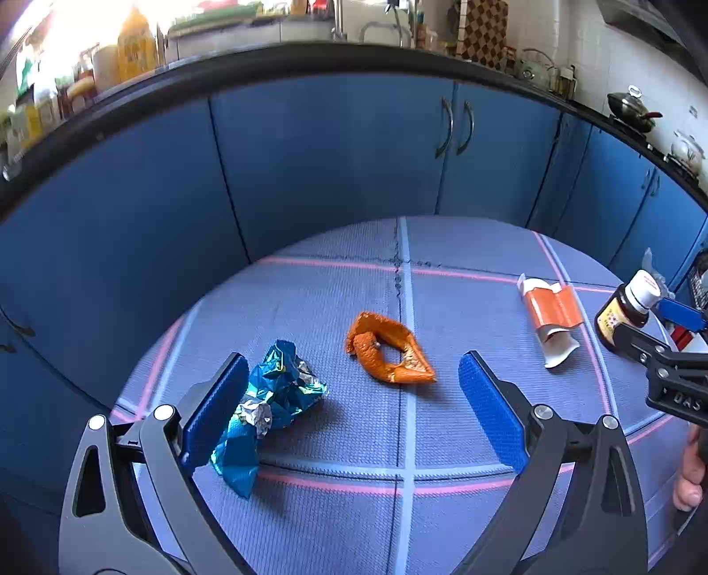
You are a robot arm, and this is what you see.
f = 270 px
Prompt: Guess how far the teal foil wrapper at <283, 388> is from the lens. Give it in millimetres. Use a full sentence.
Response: The estimated depth of the teal foil wrapper at <283, 388> from the camera is 127 mm.

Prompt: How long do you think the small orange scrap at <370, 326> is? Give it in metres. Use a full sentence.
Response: The physical length of the small orange scrap at <370, 326> comes to roughly 0.055 m.

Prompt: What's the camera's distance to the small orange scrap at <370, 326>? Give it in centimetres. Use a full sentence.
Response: The small orange scrap at <370, 326> sits 16.1 cm from the camera.

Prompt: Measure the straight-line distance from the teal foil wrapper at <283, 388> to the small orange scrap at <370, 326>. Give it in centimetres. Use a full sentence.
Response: Going straight from the teal foil wrapper at <283, 388> to the small orange scrap at <370, 326> covers 6.2 cm.

